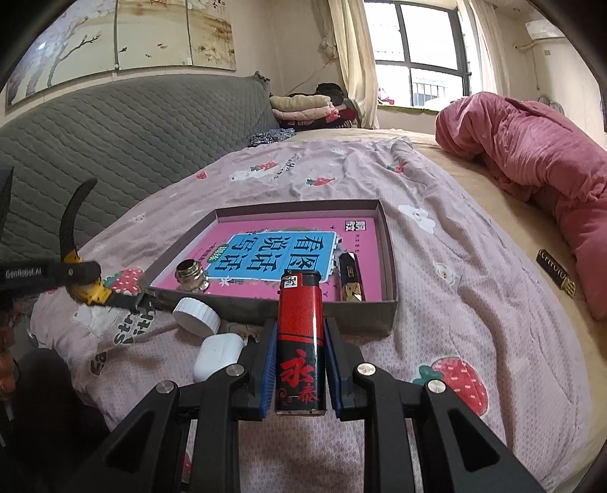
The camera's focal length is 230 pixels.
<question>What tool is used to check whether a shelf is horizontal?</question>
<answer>A spirit level</answer>
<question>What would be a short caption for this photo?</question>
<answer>Gripper holding a lighter over a bed</answer>
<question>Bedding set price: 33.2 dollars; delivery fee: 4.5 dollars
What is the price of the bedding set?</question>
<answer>33.2 dollars</answer>
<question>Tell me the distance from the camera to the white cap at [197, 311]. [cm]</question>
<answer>20.2</answer>
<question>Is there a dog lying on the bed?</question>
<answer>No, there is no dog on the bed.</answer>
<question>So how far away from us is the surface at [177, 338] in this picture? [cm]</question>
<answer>21.9</answer>
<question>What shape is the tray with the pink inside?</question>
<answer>The tray is rectangular.</answer>
